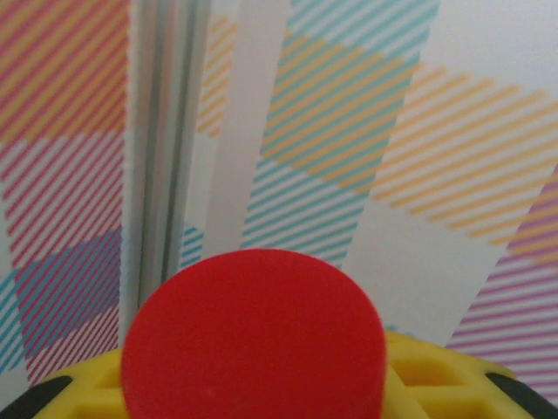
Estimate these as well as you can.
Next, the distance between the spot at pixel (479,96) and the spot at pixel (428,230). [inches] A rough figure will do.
3 inches

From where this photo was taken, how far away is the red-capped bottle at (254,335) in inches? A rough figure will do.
2 inches

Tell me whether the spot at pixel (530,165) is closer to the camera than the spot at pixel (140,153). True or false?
true

